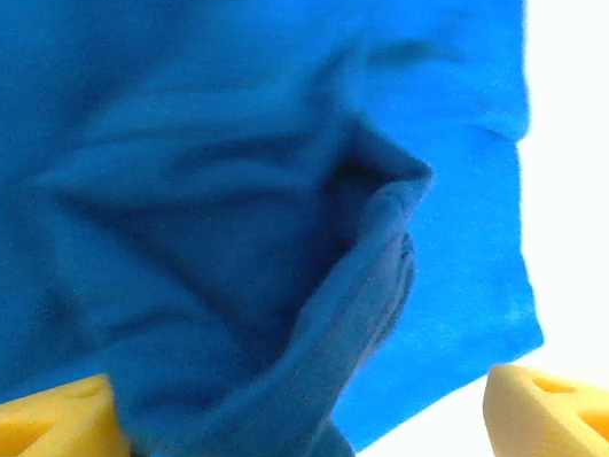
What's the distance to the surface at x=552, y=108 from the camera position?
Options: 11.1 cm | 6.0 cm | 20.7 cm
20.7 cm
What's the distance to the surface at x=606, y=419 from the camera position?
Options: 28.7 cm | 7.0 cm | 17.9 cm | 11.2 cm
7.0 cm
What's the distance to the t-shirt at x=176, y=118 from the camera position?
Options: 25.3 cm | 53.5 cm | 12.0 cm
12.0 cm
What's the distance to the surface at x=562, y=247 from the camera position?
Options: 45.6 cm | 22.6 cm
22.6 cm
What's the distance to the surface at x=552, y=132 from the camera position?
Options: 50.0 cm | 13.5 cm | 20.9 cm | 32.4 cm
20.9 cm
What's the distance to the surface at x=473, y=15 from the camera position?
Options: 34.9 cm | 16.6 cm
16.6 cm
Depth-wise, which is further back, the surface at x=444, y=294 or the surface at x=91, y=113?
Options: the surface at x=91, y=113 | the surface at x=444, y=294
the surface at x=444, y=294
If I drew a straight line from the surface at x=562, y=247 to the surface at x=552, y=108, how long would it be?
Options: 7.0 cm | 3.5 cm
7.0 cm
